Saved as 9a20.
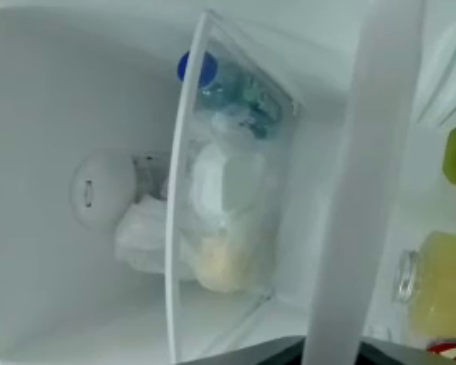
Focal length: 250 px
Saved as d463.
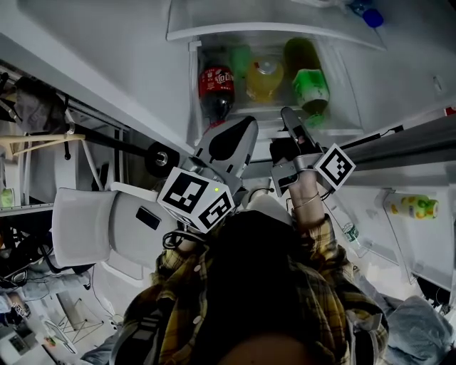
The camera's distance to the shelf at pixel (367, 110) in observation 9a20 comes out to 39 mm.
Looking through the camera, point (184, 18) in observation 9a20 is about 246 mm away.
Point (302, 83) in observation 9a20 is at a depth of 348 mm.
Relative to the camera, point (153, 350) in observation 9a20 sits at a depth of 350 mm.
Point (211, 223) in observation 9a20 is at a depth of 338 mm.
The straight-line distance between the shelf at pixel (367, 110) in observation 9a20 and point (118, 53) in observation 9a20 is 419 mm.
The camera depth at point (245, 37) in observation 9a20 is 255 mm.
